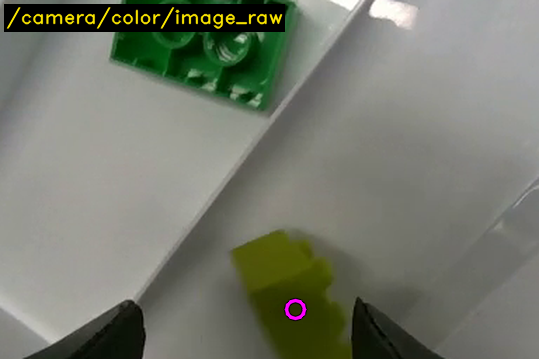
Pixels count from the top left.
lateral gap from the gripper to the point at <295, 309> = right: 0.6 inches
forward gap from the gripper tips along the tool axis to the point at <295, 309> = 0.7 inches
